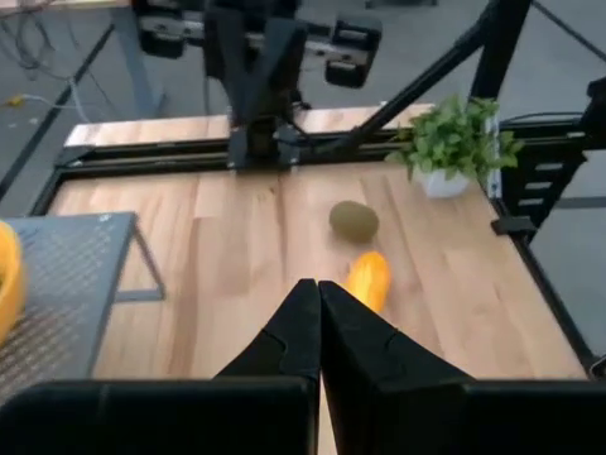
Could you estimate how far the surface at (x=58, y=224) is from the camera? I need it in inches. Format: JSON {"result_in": 16.5}
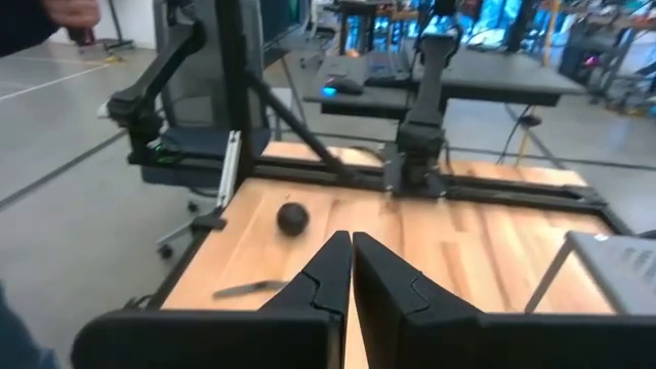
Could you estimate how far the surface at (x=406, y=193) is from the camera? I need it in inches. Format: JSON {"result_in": 26.8}
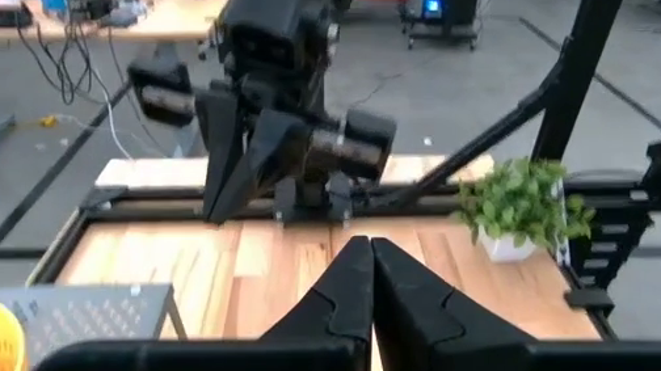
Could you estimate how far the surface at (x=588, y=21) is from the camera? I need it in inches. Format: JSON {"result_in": 20.3}
